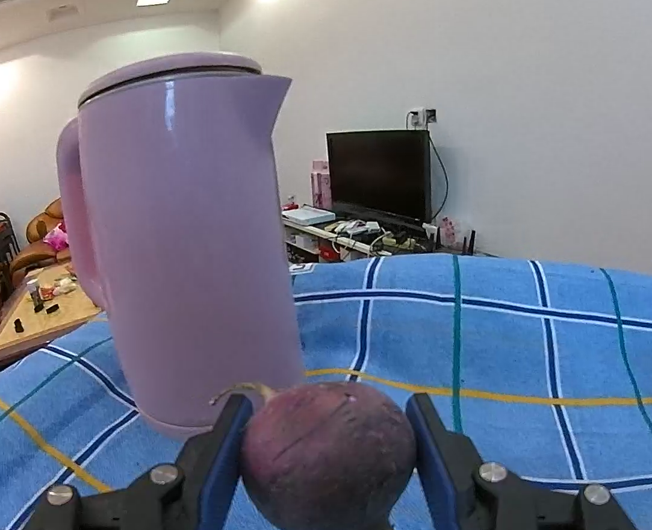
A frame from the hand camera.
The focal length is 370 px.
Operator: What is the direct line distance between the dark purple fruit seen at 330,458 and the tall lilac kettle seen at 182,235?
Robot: ~14.2 cm.
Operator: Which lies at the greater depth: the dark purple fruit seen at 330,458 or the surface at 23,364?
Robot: The surface at 23,364.
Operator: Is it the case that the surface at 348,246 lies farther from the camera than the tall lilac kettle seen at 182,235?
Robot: Yes.
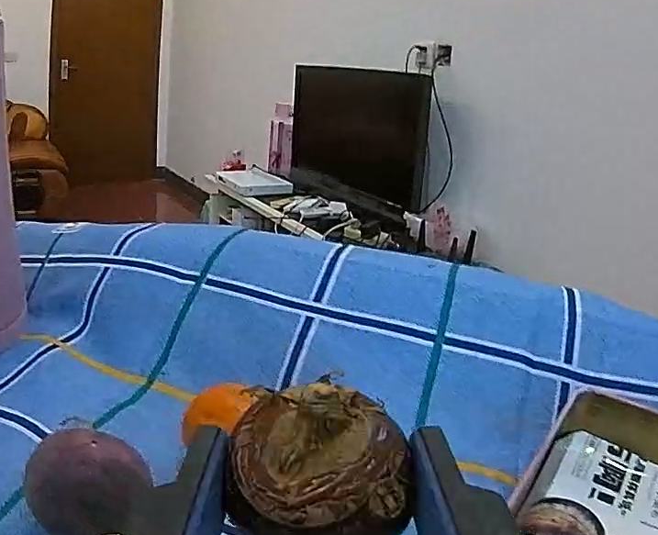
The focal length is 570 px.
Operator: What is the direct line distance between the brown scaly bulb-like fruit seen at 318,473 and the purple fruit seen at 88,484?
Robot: ~12.0 cm.
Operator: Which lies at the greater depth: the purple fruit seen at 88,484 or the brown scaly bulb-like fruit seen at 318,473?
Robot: The purple fruit.
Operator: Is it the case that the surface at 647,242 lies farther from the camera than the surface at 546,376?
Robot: Yes.
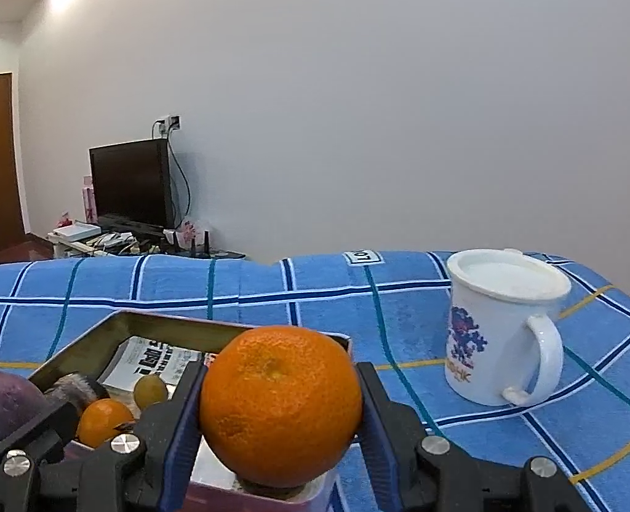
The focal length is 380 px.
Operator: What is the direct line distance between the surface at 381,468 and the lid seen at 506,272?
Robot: ~23.8 cm.
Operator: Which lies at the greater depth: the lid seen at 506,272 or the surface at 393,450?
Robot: The lid seen at 506,272.
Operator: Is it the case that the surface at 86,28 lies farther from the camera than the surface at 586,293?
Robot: Yes.
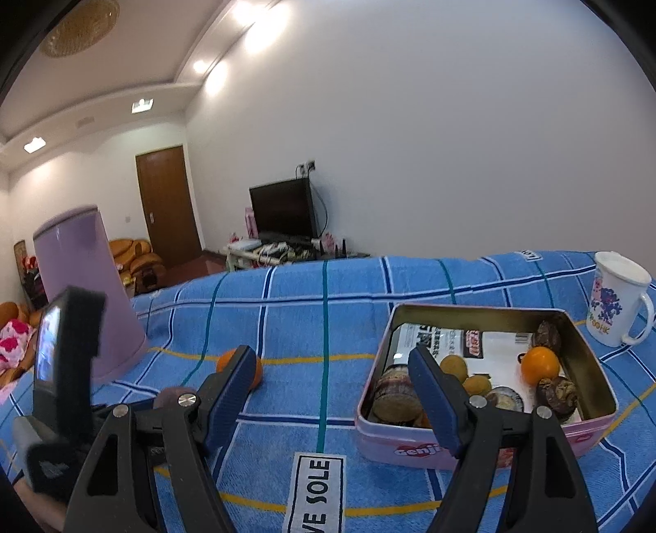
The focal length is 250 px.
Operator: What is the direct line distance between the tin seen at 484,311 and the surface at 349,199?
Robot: ~147.0 cm.
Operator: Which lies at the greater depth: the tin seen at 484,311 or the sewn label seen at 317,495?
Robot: The tin.
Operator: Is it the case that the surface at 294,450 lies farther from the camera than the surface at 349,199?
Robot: No.
